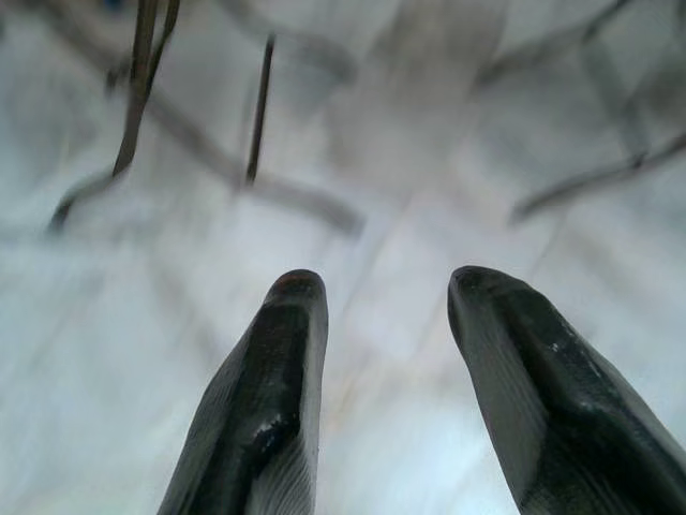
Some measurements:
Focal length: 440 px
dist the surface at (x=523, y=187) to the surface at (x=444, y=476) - 0.59 m
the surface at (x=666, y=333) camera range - 0.78 m
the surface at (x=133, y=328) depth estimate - 0.82 m
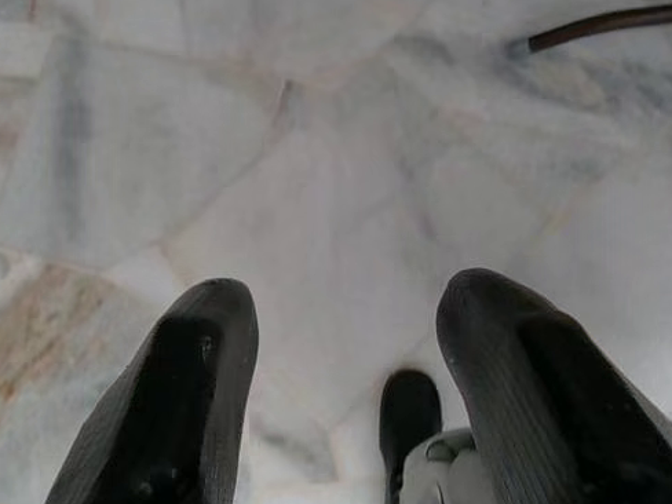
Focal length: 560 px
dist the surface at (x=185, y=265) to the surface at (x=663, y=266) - 0.60 m
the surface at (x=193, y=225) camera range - 0.73 m
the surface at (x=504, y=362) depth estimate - 0.08 m
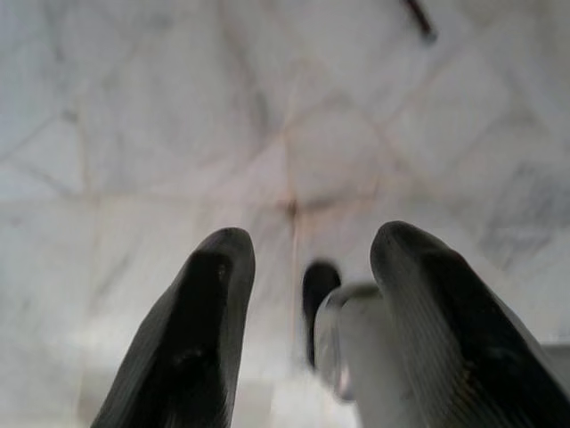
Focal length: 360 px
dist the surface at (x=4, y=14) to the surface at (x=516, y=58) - 1.17 m
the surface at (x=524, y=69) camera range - 0.84 m
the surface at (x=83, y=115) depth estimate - 0.71 m
